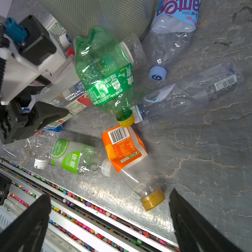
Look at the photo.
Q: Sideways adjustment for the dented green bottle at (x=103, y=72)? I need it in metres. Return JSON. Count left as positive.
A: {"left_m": 0.007}
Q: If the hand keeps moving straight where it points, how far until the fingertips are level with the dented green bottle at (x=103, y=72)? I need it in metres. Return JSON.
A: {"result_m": 0.134}
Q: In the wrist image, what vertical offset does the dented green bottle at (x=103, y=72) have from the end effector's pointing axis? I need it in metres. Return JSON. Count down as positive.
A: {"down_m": -0.058}
